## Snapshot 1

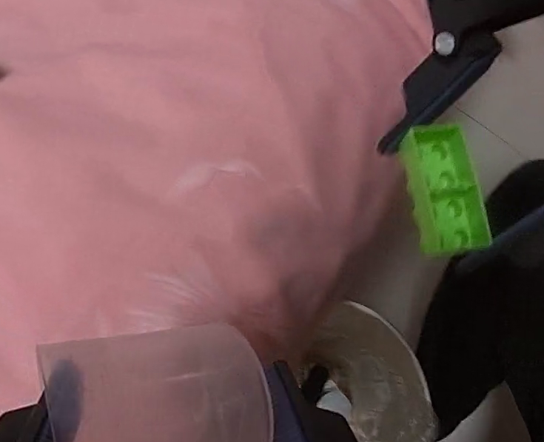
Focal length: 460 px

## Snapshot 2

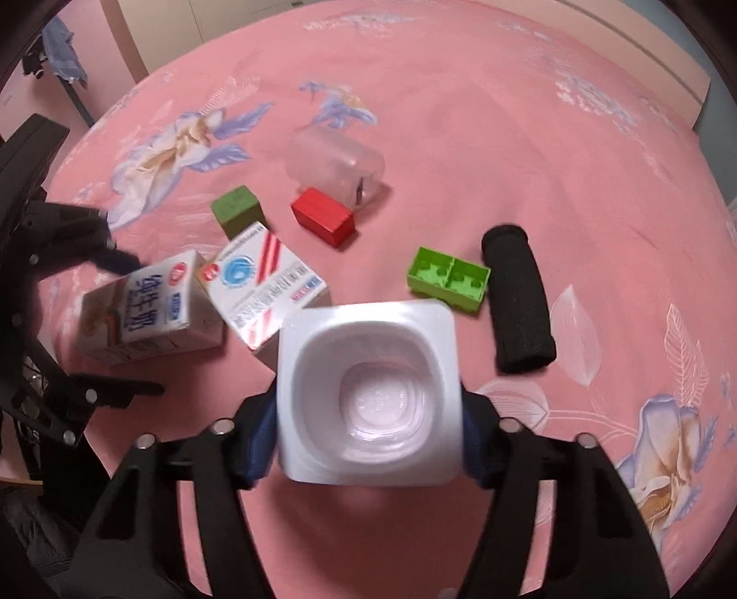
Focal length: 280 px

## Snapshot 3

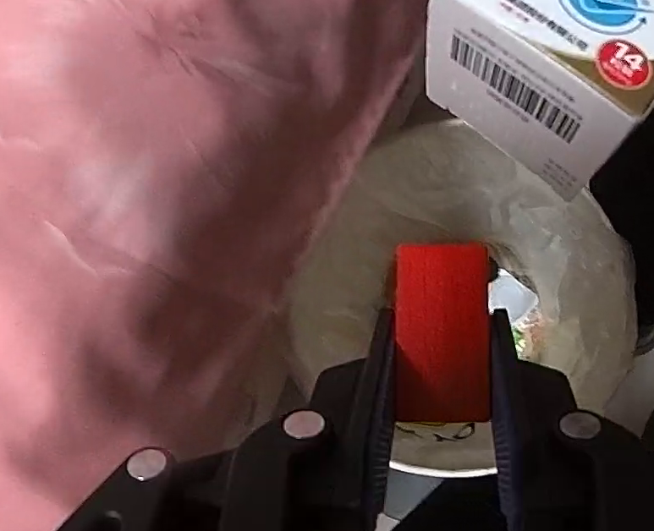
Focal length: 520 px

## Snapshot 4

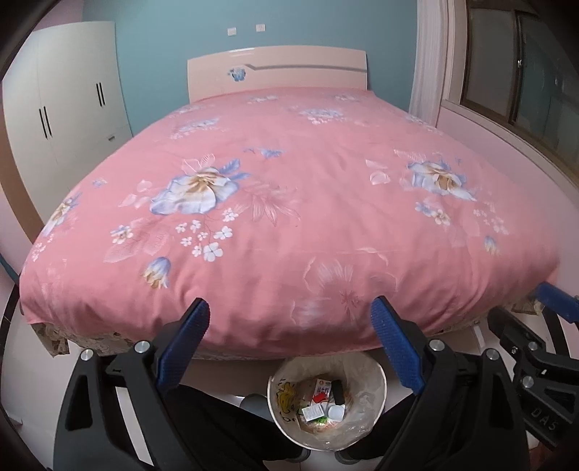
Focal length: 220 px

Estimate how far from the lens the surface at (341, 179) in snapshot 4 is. 45.0 centimeters, roughly.
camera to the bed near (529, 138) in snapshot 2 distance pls That's 22.0 centimeters.
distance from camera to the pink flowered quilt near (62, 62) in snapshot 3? It's about 14.8 centimeters away.
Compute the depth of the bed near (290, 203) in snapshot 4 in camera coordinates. Around 38.4 centimeters.
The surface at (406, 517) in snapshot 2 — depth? Roughly 11.2 centimeters from the viewpoint.
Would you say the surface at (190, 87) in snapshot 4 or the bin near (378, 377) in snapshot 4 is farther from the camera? The surface at (190, 87) in snapshot 4 is further.
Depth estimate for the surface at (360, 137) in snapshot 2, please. About 21.2 centimeters from the camera.
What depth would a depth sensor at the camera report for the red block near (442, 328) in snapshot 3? Its depth is about 10.6 centimeters.
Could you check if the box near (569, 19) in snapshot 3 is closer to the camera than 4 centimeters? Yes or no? No.
